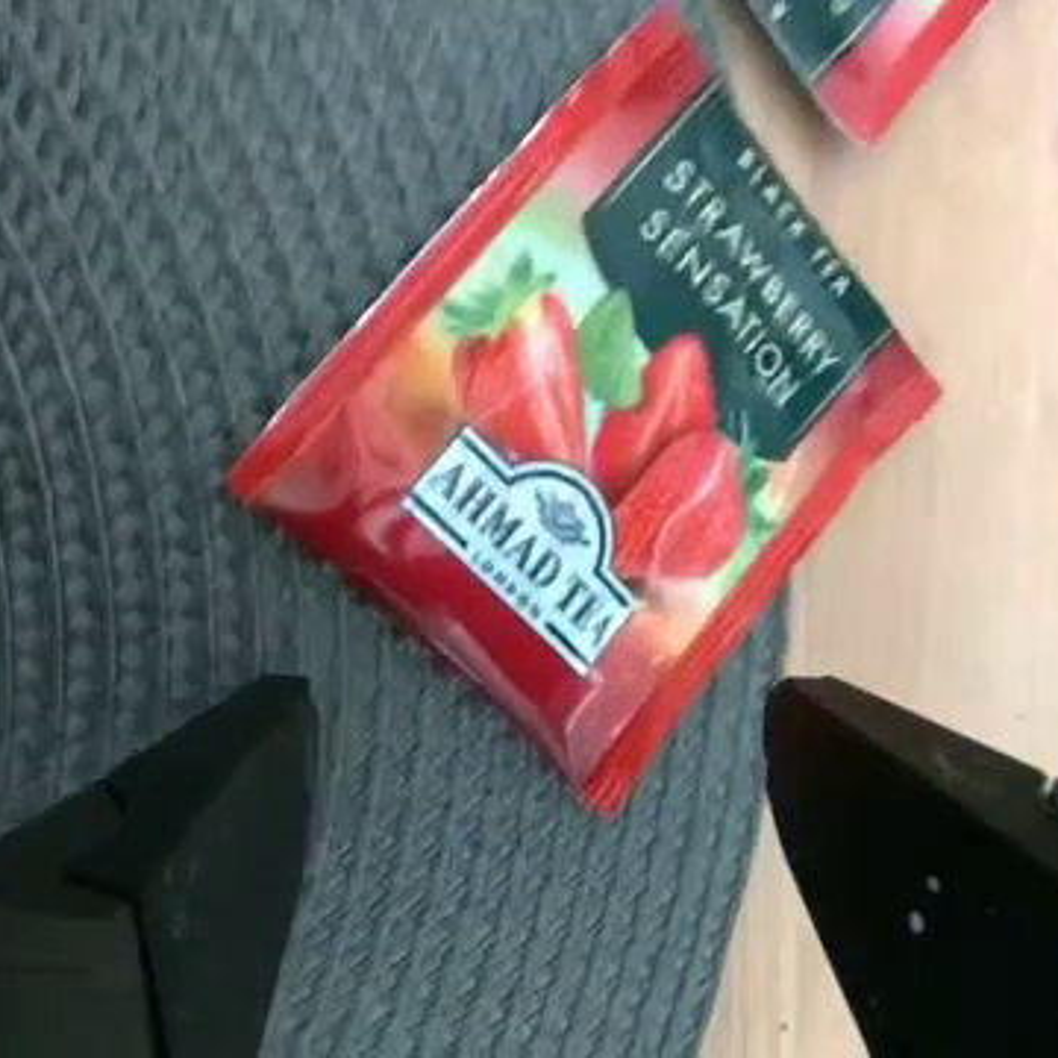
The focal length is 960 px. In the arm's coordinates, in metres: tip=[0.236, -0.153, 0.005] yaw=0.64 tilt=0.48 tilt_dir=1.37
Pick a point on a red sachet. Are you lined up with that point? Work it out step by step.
Red sachet: pixel (589, 486)
Where the gripper would land: (532, 694)
Gap right in the picture ≈ 0.006 m
Gap up in the picture ≈ 0.024 m
Picture right, in the arm's axes = (cos(yaw), sin(yaw)) = (cos(0.64), sin(0.64)) = (0.802, 0.597)
Picture up, in the arm's axes = (-sin(yaw), cos(yaw)) = (-0.597, 0.802)
Move = gap right × picture right + gap up × picture up = 0.006 × (0.802, 0.597) + 0.024 × (-0.597, 0.802) = (-0.010, 0.023) m
Goal = tip + move = (0.236, -0.153) + (-0.010, 0.023) = (0.226, -0.130) m
Distance to move = √((-0.010)² + 0.023²) = 0.025 m
Lined up (within 0.02 m)? 0.025 ≥ 0.02, so no
